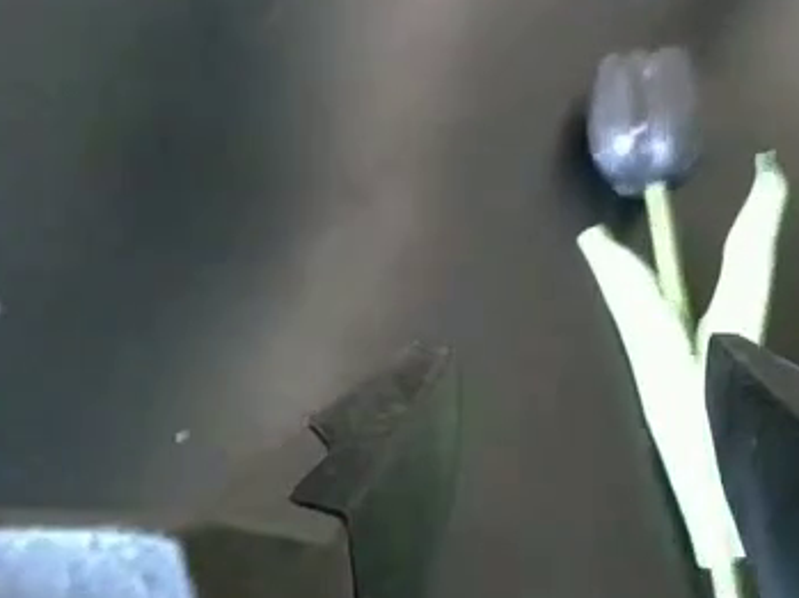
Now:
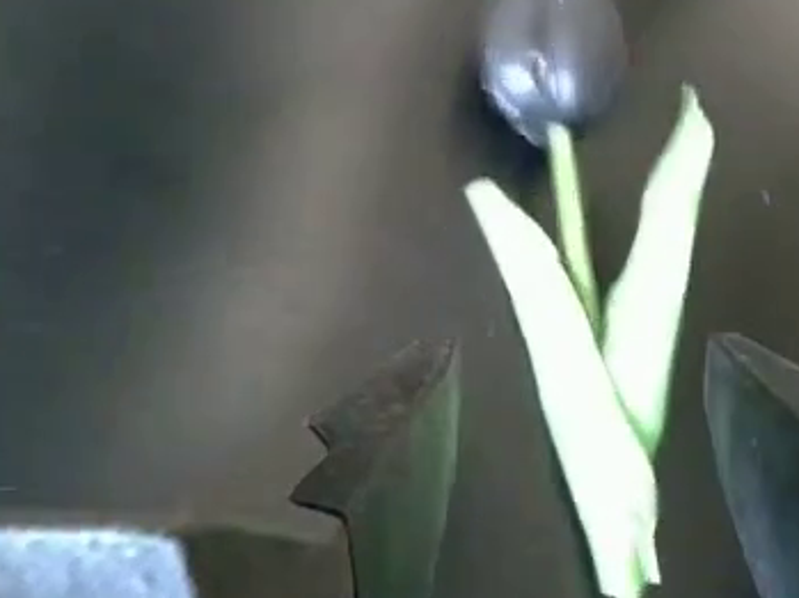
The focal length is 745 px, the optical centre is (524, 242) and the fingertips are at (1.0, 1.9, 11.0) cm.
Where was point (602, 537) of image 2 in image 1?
[694, 523]
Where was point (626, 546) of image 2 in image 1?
[718, 527]
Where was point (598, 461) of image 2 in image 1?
[695, 462]
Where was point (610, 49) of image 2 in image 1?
[693, 116]
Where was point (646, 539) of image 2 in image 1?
[735, 522]
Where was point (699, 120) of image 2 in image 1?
[771, 177]
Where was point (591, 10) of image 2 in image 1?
[680, 86]
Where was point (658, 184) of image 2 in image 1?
[737, 232]
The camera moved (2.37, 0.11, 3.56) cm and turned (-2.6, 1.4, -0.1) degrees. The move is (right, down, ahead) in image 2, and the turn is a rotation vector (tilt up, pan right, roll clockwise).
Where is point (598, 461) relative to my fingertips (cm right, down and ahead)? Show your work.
Same point in image 1: (695, 462)
Lens distortion: small
Without the rotation = (695, 462) rotated by (2.6, -1.4, 0.1) degrees = (674, 425)
Shift in x = 674 - 598 = 76 px
Pixels from centre = 674 - 524 = 150 px
Depth = (focal length × move right - pixels from centre × move ahead) / shift = (745 × 2.37 - 150 × 3.56) / 76 = (1765.65 - 534) / 76 = 1231.65 / 76 = 16.2 cm
Right of the camera = (x - centre x) × depth / focal length = (598 - 524) × 16.2 / 745 = 1.6 cm
Down from the camera = (y - centre y) × depth / focal length = (461 - 242) × 16.2 / 745 = 4.8 cm
From the fingertips = (right, down, depth) - fingertips = (1.6, 4.8, 16.2) - (1.0, 1.9, 11.0) = (0.6, 2.9, 5.2) cm
Would the fingertips close on that exact spot? no
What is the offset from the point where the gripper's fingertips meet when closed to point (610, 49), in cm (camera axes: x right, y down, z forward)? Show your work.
Same point in image 1: (693, 116)
Lens distortion: small
Without the rotation = (693, 116) rotated by (2.6, -1.4, 0.1) degrees = (676, 82)
Shift in x = 676 - 610 = 66 px
Pixels from centre = 676 - 524 = 152 px
Depth = (focal length × move right - pixels from centre × move ahead) / shift = (745 × 2.37 - 152 × 3.56) / 66 = (1765.65 - 541.12) / 66 = 1224.53 / 66 = 18.6 cm
Right of the camera = (x - centre x) × depth / focal length = (610 - 524) × 18.6 / 745 = 2.1 cm
Down from the camera = (y - centre y) × depth / focal length = (49 - 242) × 18.6 / 745 = -4.8 cm
From the fingertips = (right, down, depth) - fingertips = (2.1, -4.8, 18.6) - (1.0, 1.9, 11.0) = (1.1, -6.7, 7.6) cm
Would the fingertips close on that exact spot? no
